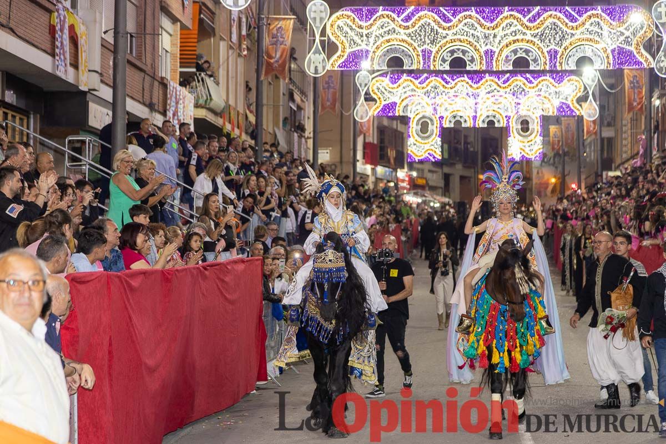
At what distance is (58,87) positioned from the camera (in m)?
18.9

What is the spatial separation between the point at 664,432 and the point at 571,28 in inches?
1031

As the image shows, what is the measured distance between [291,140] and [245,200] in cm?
2976

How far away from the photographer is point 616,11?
1270 inches

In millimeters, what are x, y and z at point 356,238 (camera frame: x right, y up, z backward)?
(236, -164, -9805)

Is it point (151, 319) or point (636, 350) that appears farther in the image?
point (636, 350)

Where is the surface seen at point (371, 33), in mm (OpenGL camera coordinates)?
(1287, 6398, -33156)

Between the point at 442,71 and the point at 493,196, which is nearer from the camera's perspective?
the point at 493,196

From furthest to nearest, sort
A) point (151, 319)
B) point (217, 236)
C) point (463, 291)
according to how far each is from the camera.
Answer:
point (217, 236)
point (463, 291)
point (151, 319)

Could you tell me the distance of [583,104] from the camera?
1618 inches

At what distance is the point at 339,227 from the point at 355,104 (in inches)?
2111

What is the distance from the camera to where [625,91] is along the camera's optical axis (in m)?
38.2

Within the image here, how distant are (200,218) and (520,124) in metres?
29.9

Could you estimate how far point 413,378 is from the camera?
12562 millimetres

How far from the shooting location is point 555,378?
11.2 m

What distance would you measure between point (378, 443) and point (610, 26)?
26.6 m

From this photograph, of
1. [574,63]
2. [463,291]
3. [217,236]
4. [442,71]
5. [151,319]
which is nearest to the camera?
[151,319]

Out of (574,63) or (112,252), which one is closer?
(112,252)

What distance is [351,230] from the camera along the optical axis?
9766 mm

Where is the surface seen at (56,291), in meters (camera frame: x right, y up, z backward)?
(-1.49, -0.37, -5.28)

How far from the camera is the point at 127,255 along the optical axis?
9.80 m

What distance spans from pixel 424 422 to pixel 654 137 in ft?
119

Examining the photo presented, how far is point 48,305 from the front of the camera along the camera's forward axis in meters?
4.14
